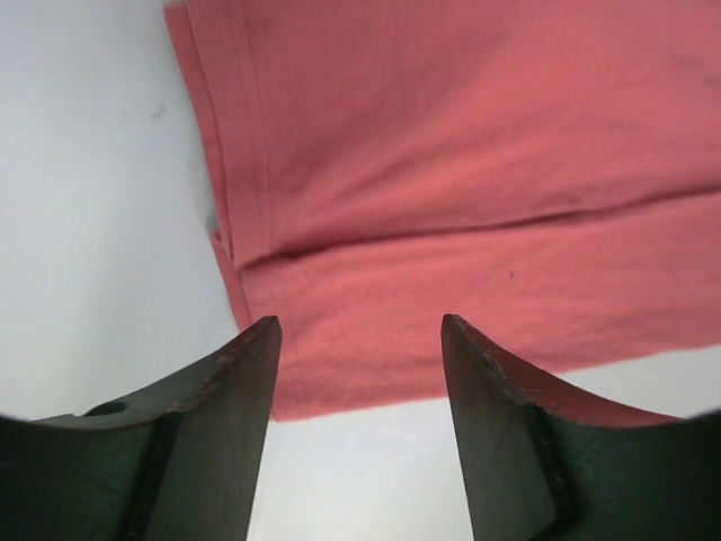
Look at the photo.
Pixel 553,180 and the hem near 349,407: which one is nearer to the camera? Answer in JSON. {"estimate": "pixel 553,180"}
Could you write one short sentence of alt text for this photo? Two dark gripper fingers hover over a folded salmon-red cloth on a white surface.
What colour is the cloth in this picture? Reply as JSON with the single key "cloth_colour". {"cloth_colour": "salmon red"}
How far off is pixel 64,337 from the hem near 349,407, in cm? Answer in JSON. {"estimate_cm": 17.7}
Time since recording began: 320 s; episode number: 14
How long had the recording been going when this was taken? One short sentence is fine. The recording had been going for 320 s.
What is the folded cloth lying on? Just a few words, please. a plain white surface
